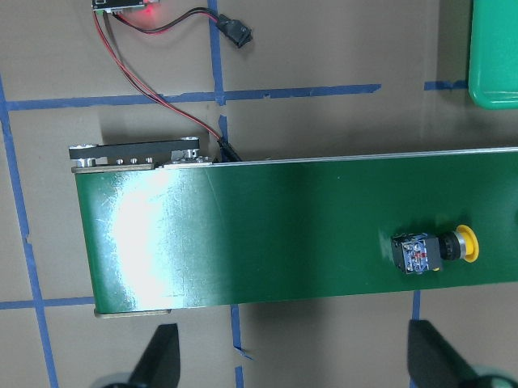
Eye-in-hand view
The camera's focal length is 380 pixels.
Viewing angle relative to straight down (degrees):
13
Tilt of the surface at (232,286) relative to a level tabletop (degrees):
2
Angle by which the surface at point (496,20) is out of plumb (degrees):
89
